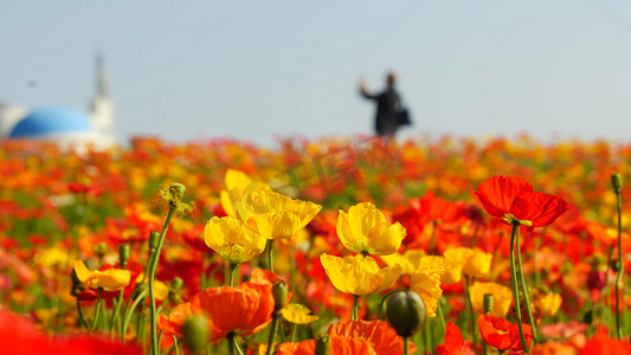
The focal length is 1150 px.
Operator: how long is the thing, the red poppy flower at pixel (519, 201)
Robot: 6.8 cm
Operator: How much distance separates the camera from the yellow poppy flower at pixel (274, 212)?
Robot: 85.5 cm
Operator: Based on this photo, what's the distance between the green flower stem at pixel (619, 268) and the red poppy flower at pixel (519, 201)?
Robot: 25.0 cm
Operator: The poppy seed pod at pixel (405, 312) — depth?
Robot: 69.1 cm
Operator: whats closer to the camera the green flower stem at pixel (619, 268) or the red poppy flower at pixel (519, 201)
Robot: The red poppy flower
